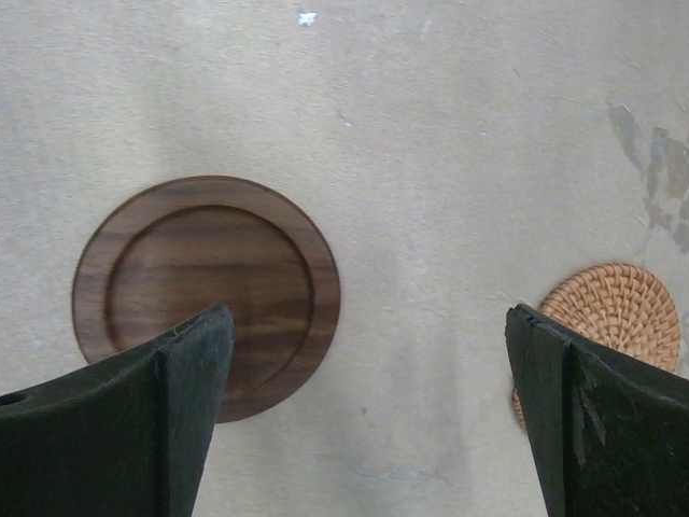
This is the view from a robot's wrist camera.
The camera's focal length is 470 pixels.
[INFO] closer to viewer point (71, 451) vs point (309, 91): point (71, 451)
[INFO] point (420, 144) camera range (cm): 18.3
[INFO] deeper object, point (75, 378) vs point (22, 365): point (22, 365)
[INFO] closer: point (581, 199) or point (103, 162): point (103, 162)
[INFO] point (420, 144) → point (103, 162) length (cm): 11.2
